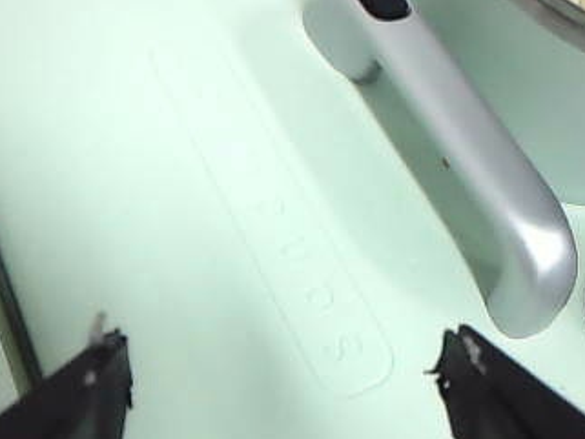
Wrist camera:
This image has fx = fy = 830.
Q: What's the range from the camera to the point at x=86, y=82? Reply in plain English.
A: The camera is separated from the point at x=86, y=82 by 11.4 in.
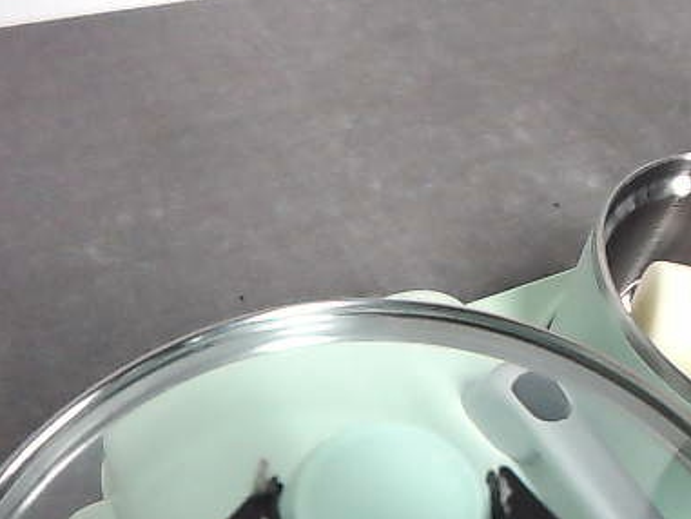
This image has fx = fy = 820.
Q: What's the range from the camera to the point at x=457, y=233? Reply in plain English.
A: The camera is separated from the point at x=457, y=233 by 20.3 in.
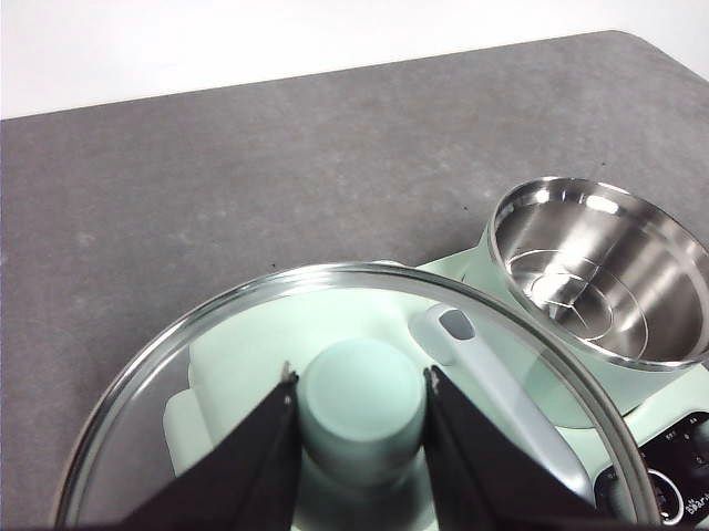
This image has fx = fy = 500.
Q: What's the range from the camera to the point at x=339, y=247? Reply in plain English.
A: The camera is separated from the point at x=339, y=247 by 19.1 in.
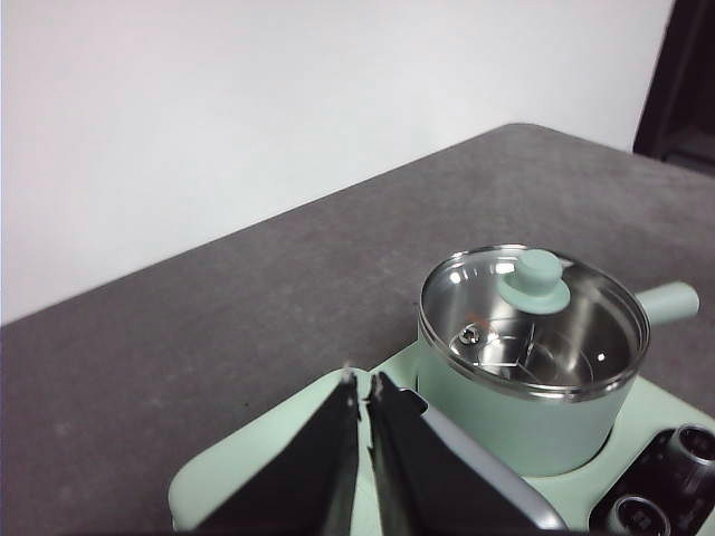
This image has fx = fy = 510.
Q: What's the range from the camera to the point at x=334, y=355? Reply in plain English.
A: The camera is separated from the point at x=334, y=355 by 21.0 in.
